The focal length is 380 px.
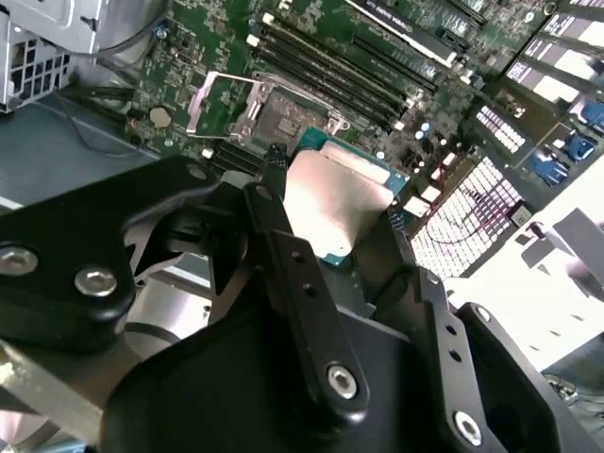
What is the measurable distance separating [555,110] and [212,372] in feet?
0.94

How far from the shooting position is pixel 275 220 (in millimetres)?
99

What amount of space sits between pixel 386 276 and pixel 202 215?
0.07 meters

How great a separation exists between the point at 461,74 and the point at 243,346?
0.27 metres

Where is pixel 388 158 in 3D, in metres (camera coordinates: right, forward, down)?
(0.089, 0.377, -0.067)

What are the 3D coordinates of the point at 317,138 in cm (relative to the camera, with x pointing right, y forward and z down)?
(0.6, 13.3, -3.1)

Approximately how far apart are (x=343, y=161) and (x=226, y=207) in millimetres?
52

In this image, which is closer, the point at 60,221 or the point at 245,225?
the point at 60,221

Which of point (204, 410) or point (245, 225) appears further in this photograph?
point (245, 225)

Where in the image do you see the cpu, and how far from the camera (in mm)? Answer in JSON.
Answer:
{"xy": [332, 192], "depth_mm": 143}

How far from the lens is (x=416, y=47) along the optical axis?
25.6 centimetres

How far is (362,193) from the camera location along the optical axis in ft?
0.47

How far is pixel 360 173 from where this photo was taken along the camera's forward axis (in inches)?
5.48

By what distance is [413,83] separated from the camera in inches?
13.10

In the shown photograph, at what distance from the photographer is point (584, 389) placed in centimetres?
195.6

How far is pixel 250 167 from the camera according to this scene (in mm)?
388

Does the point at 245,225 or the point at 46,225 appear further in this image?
the point at 245,225

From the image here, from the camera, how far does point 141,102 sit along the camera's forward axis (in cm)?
35.6
